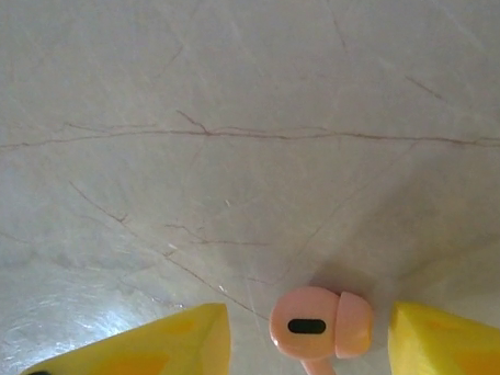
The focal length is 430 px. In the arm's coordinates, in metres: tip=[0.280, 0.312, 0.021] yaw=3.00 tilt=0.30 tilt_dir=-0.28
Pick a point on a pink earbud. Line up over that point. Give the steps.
Pink earbud: at (317, 325)
Going straight down, the gripper lands at: (307, 325)
Offset right in the image ≈ 0.003 m
Offset up in the image ≈ 0.001 m
Image right, in the arm's axes = (cos(yaw), sin(yaw)) = (cos(3.00), sin(3.00)) = (-0.990, 0.141)
Image up, in the arm's axes = (-sin(yaw), cos(yaw)) = (-0.141, -0.990)
Move = offset right × image right + offset up × image up = 0.003 × (-0.990, 0.141) + 0.001 × (-0.141, -0.990) = (-0.003, -0.001) m
Goal = tip + move = (0.280, 0.312) + (-0.003, -0.001) = (0.277, 0.311) m
Length of the move = √((-0.003)² + (-0.001)²) = 0.003 m
Lined up already (within 0.02 m)? 0.003 < 0.02, so yes
